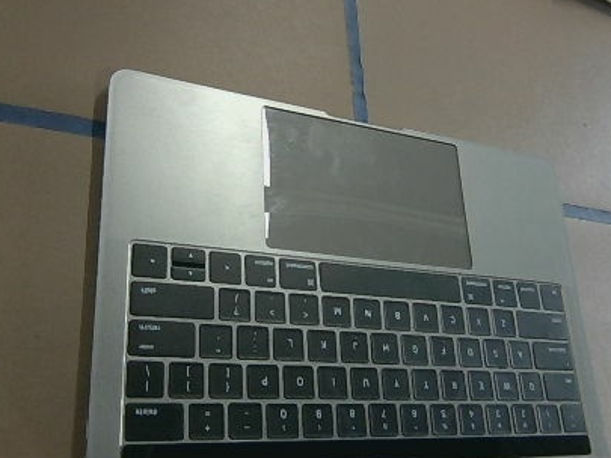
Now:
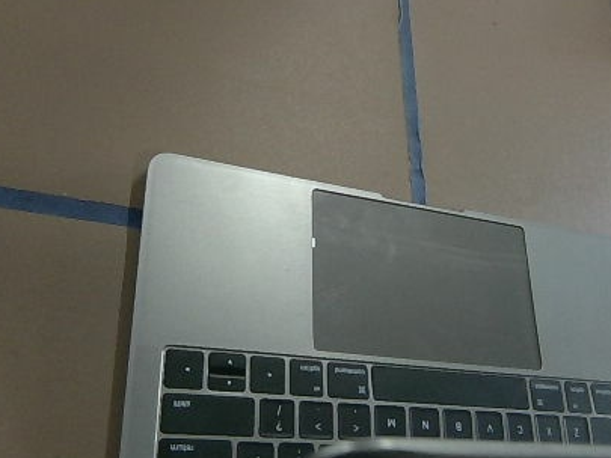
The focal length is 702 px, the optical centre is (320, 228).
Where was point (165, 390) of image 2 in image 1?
[132, 279]
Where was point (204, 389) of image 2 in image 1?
[168, 278]
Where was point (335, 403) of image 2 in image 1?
[287, 293]
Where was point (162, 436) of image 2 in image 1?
[131, 317]
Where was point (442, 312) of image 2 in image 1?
[383, 218]
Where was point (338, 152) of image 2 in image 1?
[286, 75]
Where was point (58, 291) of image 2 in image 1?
[30, 192]
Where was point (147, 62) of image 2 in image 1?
out of view
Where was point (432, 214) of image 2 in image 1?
[372, 132]
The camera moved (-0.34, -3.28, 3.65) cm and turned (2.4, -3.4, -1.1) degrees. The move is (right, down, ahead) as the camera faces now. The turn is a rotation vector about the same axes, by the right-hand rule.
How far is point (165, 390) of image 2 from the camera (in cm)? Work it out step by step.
Match in image 1: (132, 279)
Lens distortion: small
Corrected for the turn = (132, 279) rotated by (-2.4, 3.4, 1.1) degrees = (174, 305)
Parallax in y = 305 - 390 = -85 px
Pixels from centre = 305 - 228 = 77 px
Depth = (focal length × move down - pixels from centre × move ahead) / parallax = (702 × (-3.28) - 77 × 3.65) / (-85) = (-2302.56 - 281.05) / (-85) = -2583.61 / (-85) = 30.4 cm
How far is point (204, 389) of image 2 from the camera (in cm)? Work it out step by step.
Match in image 1: (168, 278)
Lens distortion: small
Corrected for the turn = (168, 278) rotated by (-2.4, 3.4, 1.1) degrees = (209, 304)
Parallax in y = 304 - 389 = -85 px
Pixels from centre = 304 - 228 = 76 px
Depth = (focal length × move down - pixels from centre × move ahead) / parallax = (702 × (-3.28) - 76 × 3.65) / (-85) = (-2302.56 - 277.4) / (-85) = -2579.96 / (-85) = 30.4 cm
